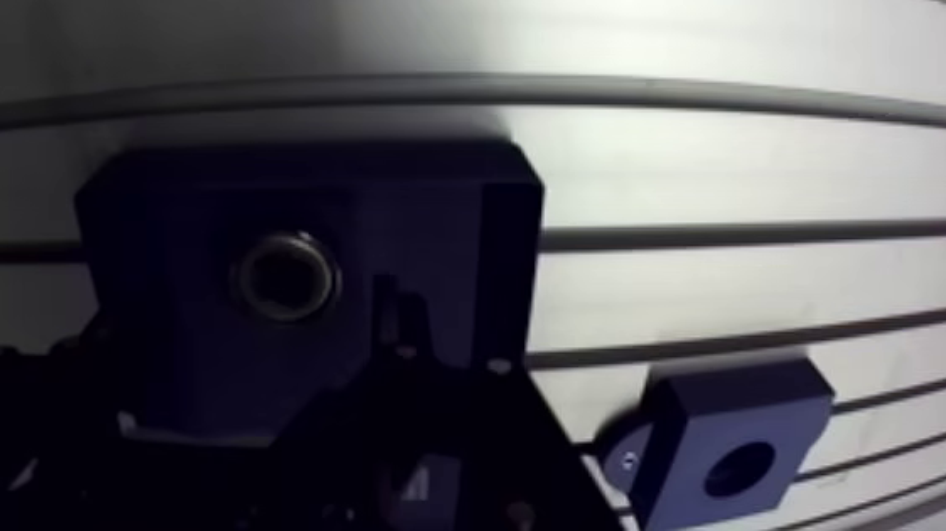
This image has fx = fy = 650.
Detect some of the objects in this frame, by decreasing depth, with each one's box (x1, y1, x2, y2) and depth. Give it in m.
- blue block with hole: [629, 359, 833, 531]; 0.219 m
- metal ring: [233, 231, 341, 324]; 0.194 m
- dark blue plastic block: [78, 142, 541, 440]; 0.193 m

